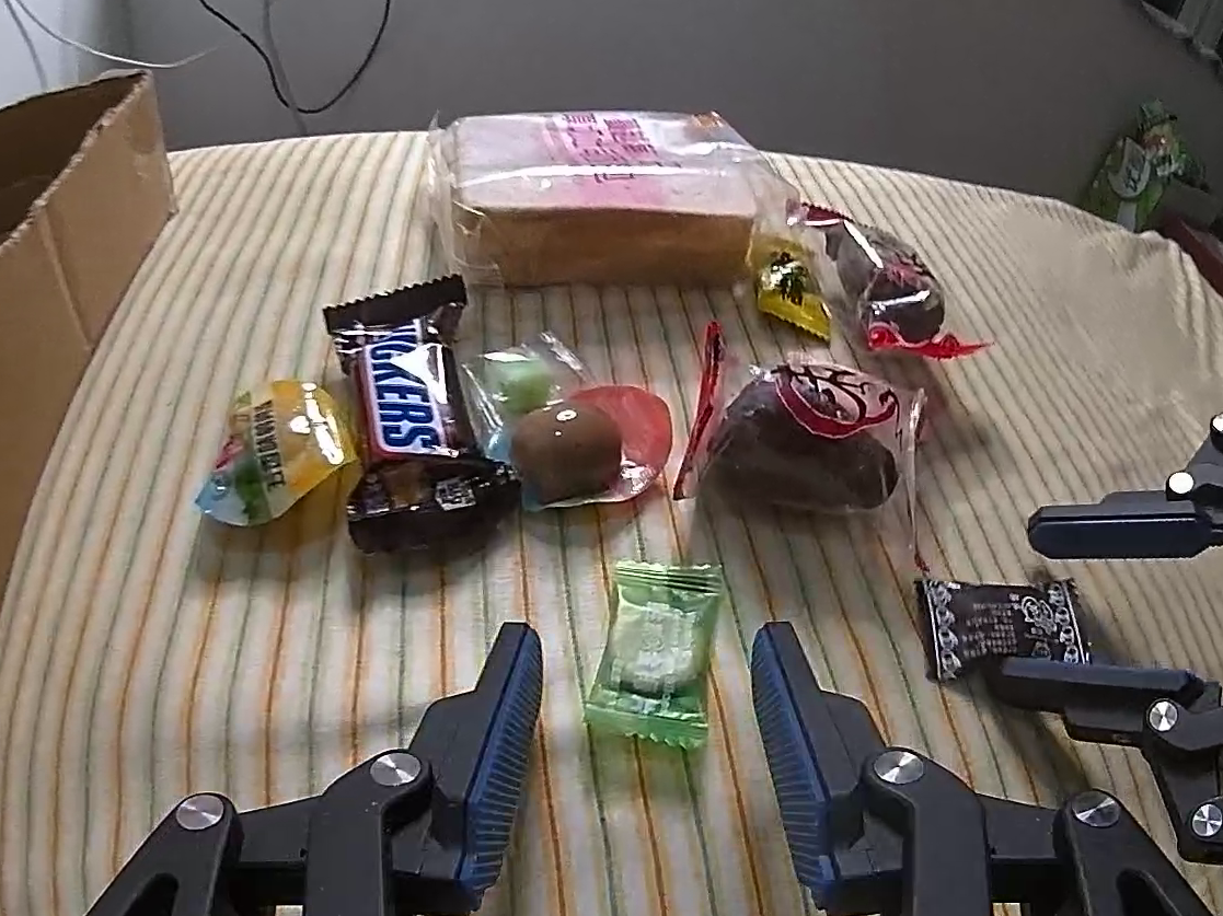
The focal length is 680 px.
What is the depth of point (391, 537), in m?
0.143
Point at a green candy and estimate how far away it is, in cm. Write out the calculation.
Location: (656, 667)
Edge pixels: (604, 647), (709, 659)
Apparent size = √((709 − 604)² + (659 − 647)²) = 106 px
True size ≈ 2.3 cm
Distance = focal length × true size / apparent size = 680 × 2.3 / 106 = 14.8 cm
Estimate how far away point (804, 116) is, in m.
0.636
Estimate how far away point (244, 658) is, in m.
0.123
